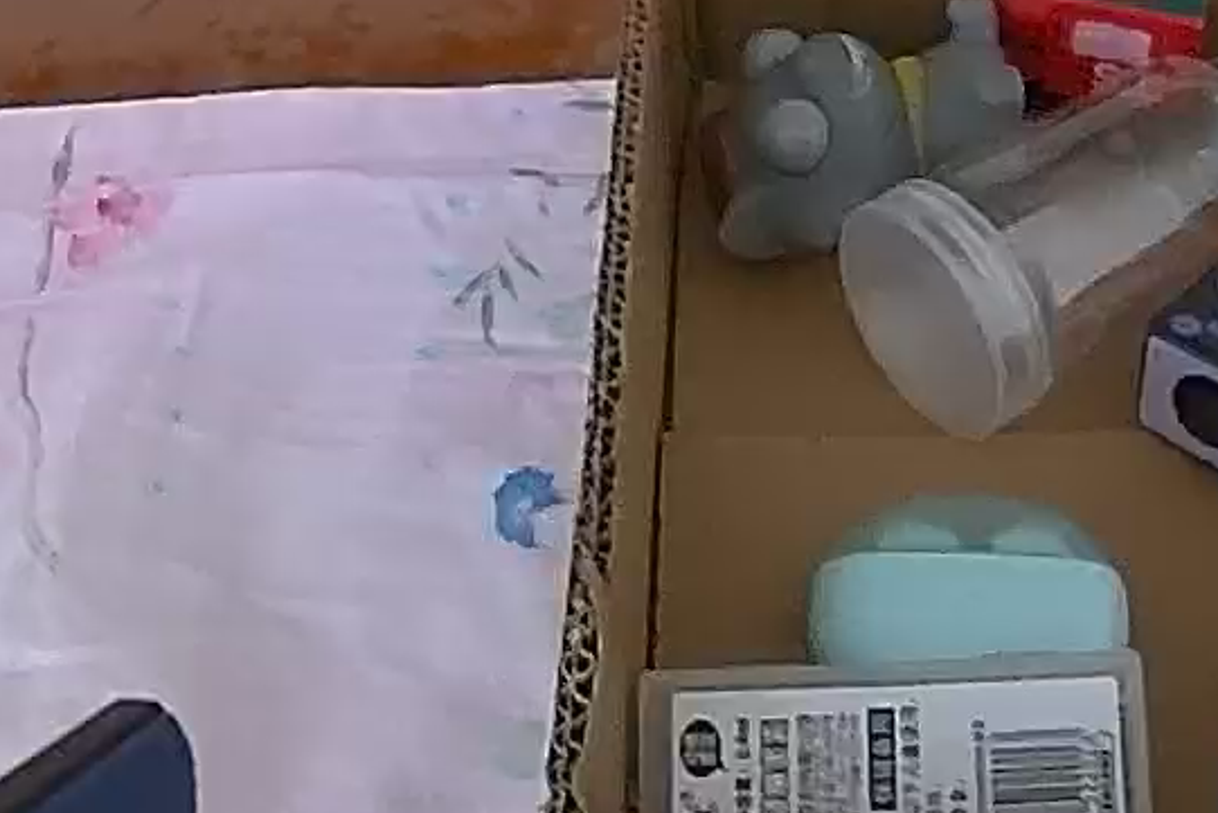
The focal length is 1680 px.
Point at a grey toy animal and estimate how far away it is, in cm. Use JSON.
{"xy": [827, 118], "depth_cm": 35.3}
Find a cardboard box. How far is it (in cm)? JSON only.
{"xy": [739, 422], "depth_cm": 35.0}
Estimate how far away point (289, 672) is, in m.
0.330
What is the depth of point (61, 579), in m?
0.343
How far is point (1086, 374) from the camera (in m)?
0.355
